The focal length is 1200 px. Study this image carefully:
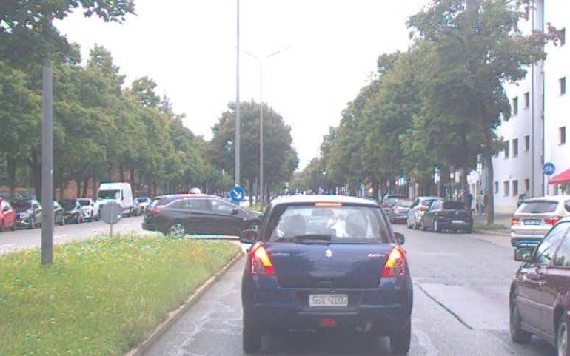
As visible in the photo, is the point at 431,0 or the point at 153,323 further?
the point at 431,0

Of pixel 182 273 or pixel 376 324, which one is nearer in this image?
pixel 376 324

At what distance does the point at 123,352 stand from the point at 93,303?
12.7 feet

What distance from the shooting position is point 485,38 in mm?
53991

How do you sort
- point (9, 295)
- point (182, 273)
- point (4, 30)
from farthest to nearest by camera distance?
point (182, 273) → point (9, 295) → point (4, 30)

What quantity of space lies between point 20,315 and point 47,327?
5.46ft

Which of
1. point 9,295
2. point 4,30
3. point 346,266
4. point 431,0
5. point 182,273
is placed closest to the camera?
point 346,266

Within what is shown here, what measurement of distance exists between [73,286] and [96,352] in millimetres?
6941

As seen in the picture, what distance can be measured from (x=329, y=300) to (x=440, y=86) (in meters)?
43.2

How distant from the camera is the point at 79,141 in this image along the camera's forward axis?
7744 centimetres

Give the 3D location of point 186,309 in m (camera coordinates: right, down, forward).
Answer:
(-1.27, 1.62, 15.47)

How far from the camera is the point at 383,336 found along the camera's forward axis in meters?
11.7

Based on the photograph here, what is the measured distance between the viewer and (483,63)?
57.1m

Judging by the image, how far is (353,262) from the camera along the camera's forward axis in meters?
11.2

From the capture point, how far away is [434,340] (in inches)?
506

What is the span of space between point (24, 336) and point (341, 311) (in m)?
2.92

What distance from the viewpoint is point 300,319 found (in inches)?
436

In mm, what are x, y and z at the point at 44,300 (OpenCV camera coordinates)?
(-2929, 1419, 14633)

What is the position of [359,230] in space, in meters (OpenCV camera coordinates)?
(0.73, 0.49, 11.56)

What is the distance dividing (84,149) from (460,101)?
31.1 metres

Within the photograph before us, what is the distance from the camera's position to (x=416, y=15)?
177 ft

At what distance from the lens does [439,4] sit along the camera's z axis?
2166 inches
